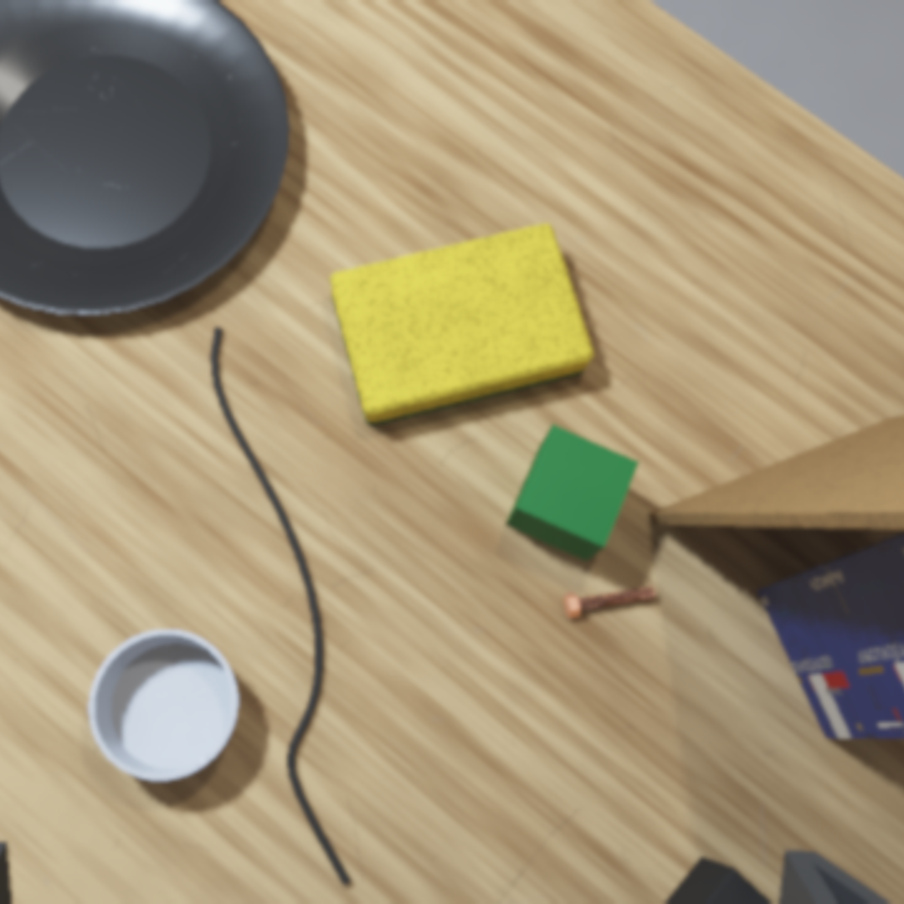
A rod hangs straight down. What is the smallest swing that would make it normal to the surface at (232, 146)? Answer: 24 degrees.
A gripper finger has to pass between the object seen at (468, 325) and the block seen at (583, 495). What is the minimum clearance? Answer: 2.8 cm.
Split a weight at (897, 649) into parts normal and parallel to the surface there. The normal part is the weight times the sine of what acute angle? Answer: 0 degrees.
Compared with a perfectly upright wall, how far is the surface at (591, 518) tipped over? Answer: 90 degrees.
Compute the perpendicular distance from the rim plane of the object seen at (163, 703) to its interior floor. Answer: 2.4 cm.
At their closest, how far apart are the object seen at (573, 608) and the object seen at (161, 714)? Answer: 14.8 cm.
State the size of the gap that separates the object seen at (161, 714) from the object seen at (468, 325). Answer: 12.1 cm.
